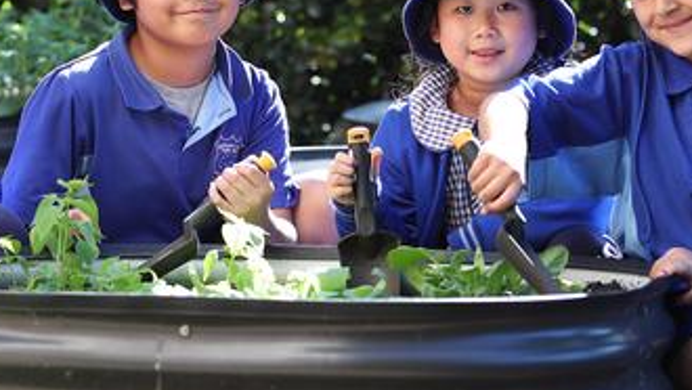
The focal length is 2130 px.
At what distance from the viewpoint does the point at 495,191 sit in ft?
11.0

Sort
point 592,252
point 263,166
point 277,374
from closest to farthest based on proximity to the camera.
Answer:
point 277,374 → point 263,166 → point 592,252

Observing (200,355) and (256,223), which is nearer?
(200,355)

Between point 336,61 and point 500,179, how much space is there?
4573 millimetres

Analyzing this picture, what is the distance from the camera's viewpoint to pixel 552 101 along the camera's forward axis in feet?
12.8

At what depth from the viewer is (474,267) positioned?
335 cm

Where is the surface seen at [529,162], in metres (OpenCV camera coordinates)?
(0.35, -0.06, 4.13)

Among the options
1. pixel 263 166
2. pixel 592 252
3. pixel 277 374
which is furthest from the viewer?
pixel 592 252

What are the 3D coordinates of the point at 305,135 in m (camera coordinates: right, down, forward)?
(-0.16, -0.23, 8.23)

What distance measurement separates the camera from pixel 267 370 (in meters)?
2.84

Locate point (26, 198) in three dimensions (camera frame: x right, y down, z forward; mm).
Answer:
(-640, 6, 4241)

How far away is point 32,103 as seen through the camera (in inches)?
171

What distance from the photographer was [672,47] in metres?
3.85

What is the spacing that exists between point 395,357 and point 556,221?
159 centimetres

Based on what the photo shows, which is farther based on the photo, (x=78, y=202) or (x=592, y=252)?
(x=592, y=252)

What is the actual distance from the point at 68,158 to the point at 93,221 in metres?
1.02

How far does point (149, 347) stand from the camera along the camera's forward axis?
2.85m

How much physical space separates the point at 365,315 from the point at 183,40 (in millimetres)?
1582

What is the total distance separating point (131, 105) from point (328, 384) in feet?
5.20

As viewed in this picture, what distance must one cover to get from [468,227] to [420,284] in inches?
38.8

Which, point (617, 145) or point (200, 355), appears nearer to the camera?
point (200, 355)

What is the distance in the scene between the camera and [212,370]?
284 cm

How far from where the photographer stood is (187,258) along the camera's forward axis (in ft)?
11.1
